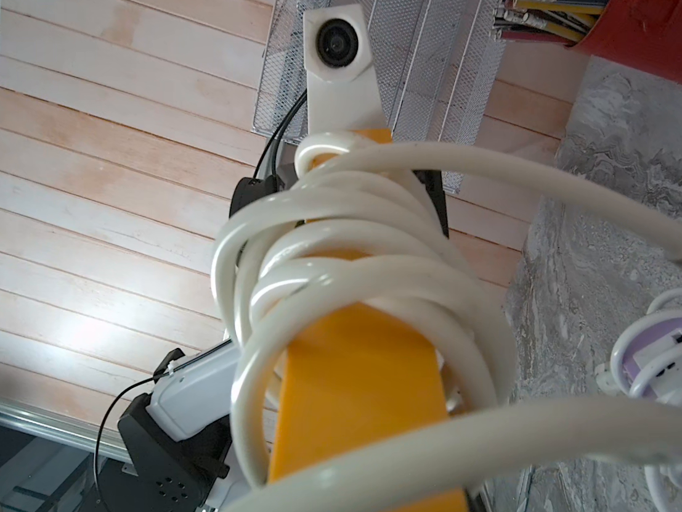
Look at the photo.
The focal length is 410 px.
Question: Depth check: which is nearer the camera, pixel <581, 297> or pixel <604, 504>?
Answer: Pixel <604, 504>.

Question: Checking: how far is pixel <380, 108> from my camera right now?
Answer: 206 mm.

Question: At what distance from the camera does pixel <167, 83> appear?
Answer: 709 mm.

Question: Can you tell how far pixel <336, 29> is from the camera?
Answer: 205 mm.

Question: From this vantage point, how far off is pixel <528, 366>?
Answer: 529 mm.

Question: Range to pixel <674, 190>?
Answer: 342 mm.

